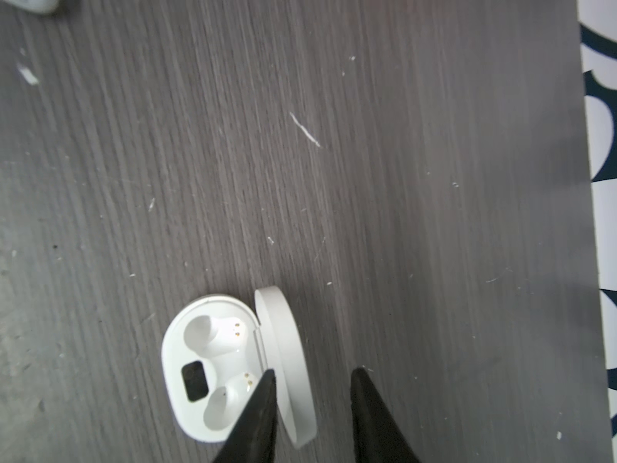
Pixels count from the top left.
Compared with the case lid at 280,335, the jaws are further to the right in the image.
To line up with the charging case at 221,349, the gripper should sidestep left.
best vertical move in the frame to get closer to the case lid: up
